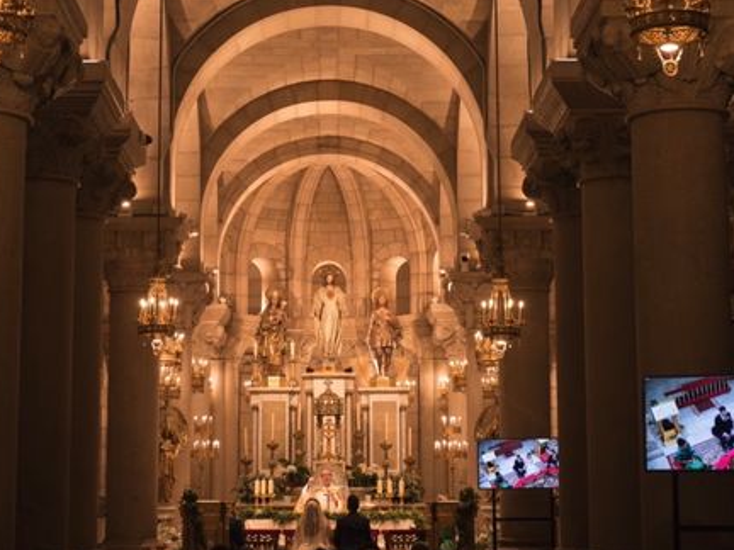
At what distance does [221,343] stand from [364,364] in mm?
5631

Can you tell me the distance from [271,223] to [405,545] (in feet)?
66.6

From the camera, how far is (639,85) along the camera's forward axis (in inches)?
575

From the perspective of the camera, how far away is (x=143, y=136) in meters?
23.2

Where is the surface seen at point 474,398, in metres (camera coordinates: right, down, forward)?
(2.58, 2.95, 38.51)

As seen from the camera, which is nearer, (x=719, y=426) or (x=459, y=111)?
(x=719, y=426)

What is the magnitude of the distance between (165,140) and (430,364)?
980 inches

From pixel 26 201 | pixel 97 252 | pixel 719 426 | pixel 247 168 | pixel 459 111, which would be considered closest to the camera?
pixel 719 426

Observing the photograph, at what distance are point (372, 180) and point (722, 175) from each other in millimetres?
38560

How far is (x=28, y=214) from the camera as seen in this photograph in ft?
58.2

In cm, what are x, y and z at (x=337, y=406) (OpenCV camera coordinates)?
(-94, 417, 5074)

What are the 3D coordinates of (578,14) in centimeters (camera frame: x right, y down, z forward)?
(205, -253, 1555)

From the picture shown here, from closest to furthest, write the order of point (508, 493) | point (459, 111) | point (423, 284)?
1. point (508, 493)
2. point (459, 111)
3. point (423, 284)

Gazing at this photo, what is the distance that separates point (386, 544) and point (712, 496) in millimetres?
21687

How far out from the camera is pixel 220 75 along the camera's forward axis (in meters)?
35.6

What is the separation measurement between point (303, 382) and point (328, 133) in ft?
35.3

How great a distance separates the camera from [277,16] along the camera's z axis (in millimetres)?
30239

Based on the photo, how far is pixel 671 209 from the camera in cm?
1430

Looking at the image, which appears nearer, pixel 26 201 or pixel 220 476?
pixel 26 201

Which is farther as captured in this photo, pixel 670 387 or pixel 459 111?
pixel 459 111

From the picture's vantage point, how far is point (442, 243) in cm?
4068

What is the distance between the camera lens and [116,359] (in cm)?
2611

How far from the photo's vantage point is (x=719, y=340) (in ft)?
46.5
